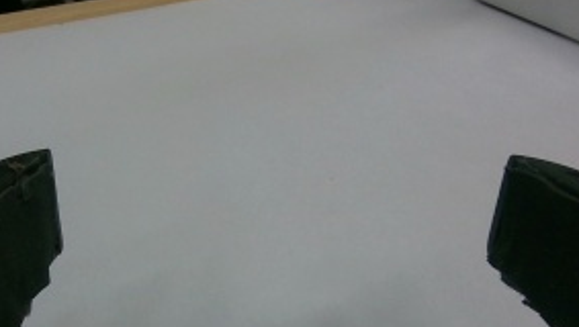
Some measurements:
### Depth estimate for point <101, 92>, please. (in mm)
286 mm or so.

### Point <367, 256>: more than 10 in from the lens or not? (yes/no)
No

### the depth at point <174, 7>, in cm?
Around 40.3 cm.

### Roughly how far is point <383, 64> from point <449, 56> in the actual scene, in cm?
About 6.0 cm apart.

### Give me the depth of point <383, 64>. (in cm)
Approximately 34.8 cm.

